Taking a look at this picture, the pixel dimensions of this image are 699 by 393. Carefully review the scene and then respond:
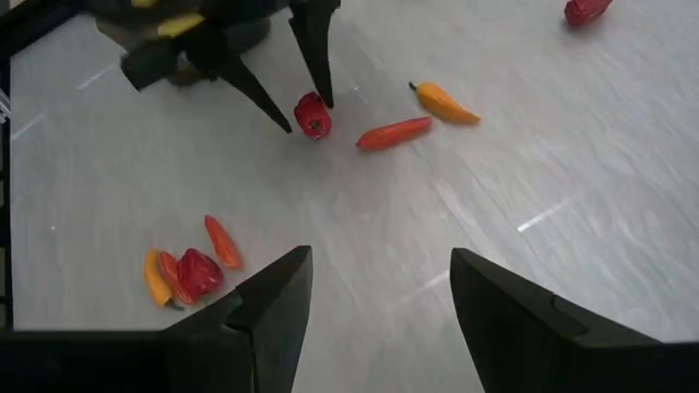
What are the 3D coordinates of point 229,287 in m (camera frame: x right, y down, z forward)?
(-0.092, 0.067, 0.270)

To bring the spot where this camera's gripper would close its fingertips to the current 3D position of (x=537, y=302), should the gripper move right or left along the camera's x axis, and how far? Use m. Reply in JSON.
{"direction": "right", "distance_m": 0.027}

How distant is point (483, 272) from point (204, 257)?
23.7 centimetres

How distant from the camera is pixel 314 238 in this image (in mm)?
266

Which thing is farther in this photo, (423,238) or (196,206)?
(196,206)

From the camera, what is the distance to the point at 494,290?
0.080m

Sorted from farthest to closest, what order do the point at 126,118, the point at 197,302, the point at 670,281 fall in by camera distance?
the point at 126,118
the point at 197,302
the point at 670,281

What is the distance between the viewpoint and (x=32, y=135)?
0.409 m

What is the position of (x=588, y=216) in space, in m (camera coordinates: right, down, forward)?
(0.149, 0.011, 0.223)

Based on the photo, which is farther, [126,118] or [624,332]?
[126,118]

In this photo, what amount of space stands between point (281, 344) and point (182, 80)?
360mm

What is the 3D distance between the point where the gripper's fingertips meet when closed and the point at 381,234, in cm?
14.5

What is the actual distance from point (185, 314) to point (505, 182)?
0.837ft

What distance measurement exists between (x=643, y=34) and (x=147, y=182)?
1.387 ft

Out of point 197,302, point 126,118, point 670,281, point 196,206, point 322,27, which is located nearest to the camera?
point 670,281

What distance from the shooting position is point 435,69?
29.3cm

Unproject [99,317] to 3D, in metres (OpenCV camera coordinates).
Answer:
(-0.208, 0.097, 0.291)

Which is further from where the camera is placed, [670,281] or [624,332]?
[670,281]

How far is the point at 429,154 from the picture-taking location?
0.874 feet

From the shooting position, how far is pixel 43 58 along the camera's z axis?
46.6cm

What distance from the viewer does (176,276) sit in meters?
0.272

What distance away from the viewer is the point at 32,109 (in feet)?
1.405

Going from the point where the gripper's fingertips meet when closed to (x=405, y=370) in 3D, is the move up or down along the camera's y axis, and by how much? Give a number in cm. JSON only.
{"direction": "down", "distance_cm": 8.7}

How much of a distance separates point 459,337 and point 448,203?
0.289ft

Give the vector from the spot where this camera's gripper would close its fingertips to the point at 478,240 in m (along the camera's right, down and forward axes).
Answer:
(0.074, 0.009, 0.126)

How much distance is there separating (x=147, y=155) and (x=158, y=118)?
4.3cm

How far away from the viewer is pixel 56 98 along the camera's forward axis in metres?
0.423
